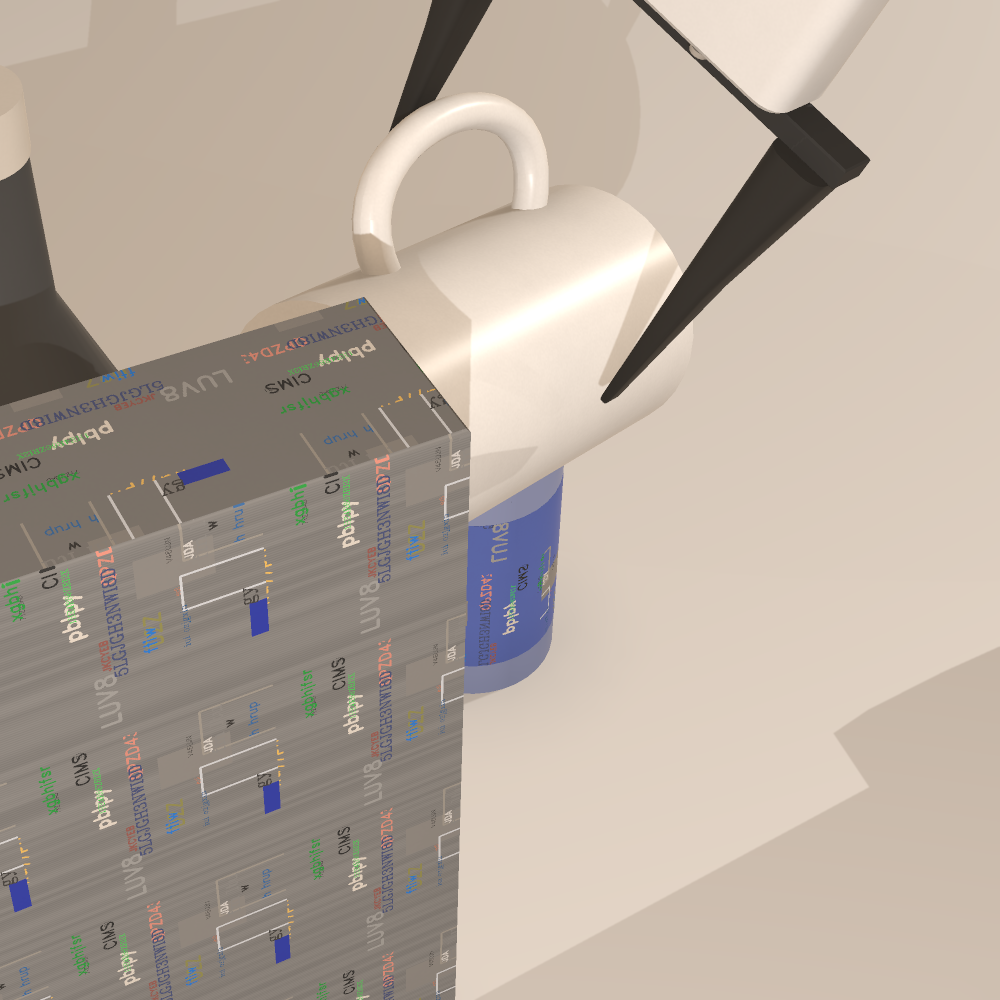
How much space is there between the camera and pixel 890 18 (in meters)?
1.13

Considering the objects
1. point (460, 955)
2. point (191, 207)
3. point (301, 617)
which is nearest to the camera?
point (301, 617)

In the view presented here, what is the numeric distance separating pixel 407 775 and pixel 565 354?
0.393ft

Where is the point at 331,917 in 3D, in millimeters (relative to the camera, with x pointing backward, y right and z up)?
(-525, -42, -104)

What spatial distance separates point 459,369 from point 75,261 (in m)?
0.47

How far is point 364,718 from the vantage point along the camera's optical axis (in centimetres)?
48.1

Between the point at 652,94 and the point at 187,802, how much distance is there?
67.4cm

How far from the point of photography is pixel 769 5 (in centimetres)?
46.0

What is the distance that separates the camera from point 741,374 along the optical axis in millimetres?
907

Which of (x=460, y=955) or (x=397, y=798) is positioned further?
(x=460, y=955)

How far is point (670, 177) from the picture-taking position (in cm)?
101.4

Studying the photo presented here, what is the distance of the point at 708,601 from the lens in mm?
808

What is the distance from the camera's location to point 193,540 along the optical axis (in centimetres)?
41.7

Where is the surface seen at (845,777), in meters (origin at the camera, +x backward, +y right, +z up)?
(-0.746, 0.123, -0.098)

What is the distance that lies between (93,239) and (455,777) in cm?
51.8

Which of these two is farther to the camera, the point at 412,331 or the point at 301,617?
the point at 412,331

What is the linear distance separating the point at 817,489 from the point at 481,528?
0.650 ft

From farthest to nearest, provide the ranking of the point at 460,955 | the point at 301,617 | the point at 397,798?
the point at 460,955 > the point at 397,798 > the point at 301,617

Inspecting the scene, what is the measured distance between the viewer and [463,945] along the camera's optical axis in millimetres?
690

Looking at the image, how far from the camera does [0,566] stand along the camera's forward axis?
0.40 metres

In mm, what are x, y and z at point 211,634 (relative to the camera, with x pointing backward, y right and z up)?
(-437, -60, -28)

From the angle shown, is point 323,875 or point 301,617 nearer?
point 301,617

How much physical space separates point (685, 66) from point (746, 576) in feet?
1.21
